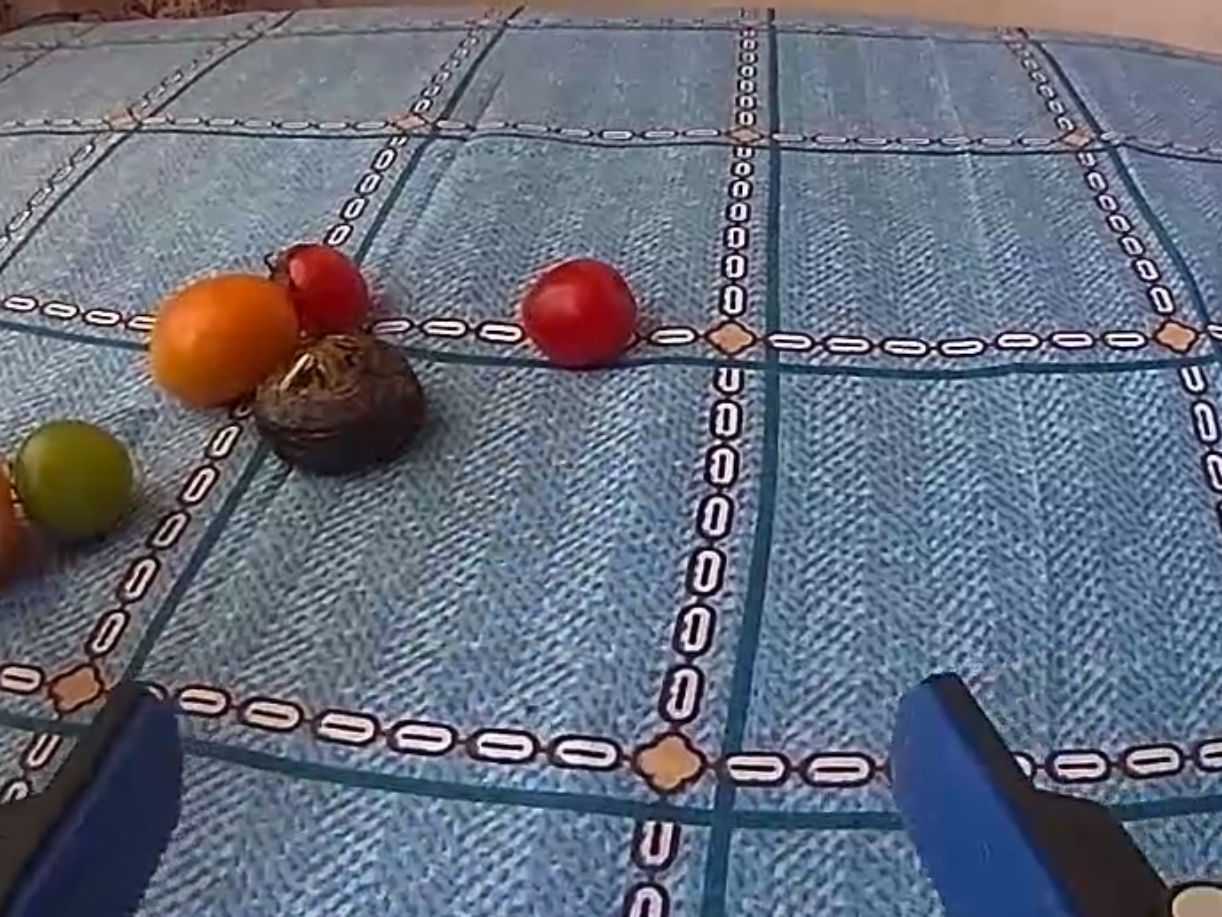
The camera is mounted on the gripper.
**Should the operator aim the camera further left or right to push the green tomato near column 68, row 468 out of the frame sooner?**
right

**To slide the green tomato near column 68, row 468 away from the small red tomato near column 581, row 315, which way should I push it, left or right, from the camera's view?**
left

**Making a two-panel strip of the dark wrinkled fruit near column 345, row 404 and the small red tomato near column 581, row 315 arranged as they are in the photo, which panel goes on the left, the dark wrinkled fruit near column 345, row 404 or the small red tomato near column 581, row 315?**
the dark wrinkled fruit

**Imagine wiping the image blank with a sideways stroke beginning at the right border. Does the dark wrinkled fruit near column 345, row 404 vanish ahead of the centre point?**
no

